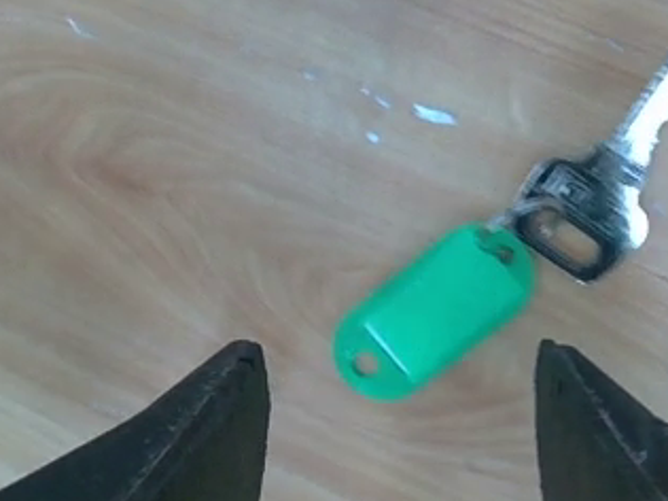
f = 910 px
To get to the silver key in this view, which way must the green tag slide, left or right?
right
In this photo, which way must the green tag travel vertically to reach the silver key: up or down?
up
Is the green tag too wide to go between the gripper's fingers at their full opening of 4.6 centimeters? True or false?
false
